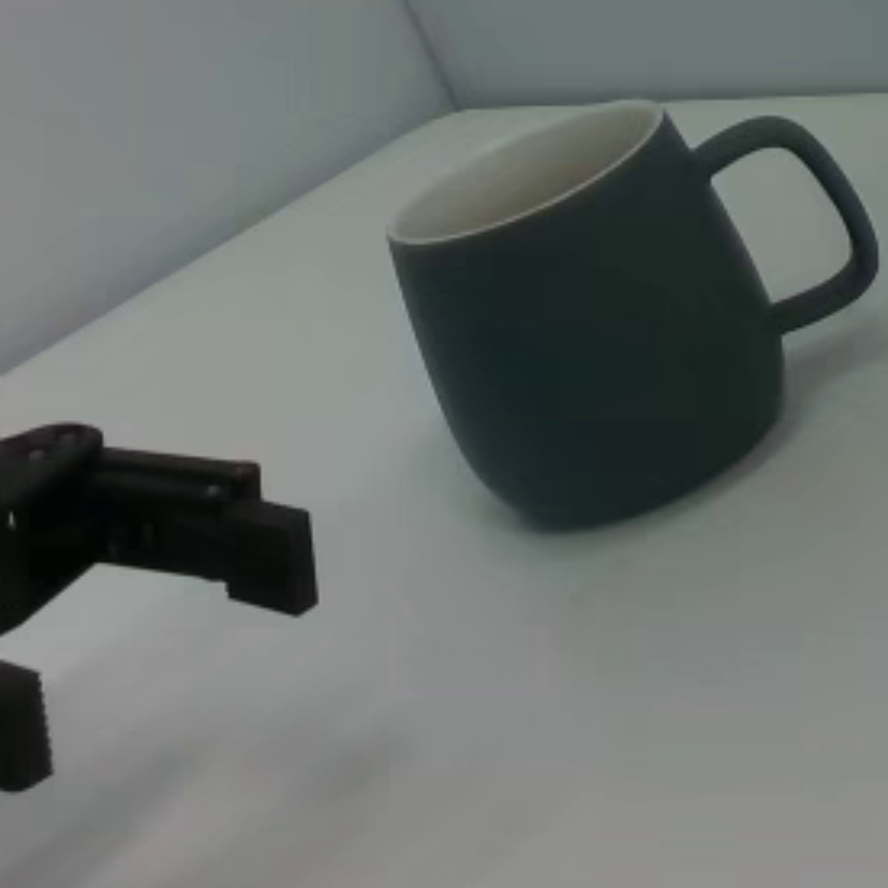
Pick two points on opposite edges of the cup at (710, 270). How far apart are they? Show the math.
Real size ≈ 13.1 cm
Edge pixels: (436, 385), (861, 208)
Apparent size = sqrt((861 - 436)^2 + (385 - 208)^2) = 460 px
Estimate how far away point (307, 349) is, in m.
0.73
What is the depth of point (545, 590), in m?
0.48
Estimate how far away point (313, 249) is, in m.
0.85
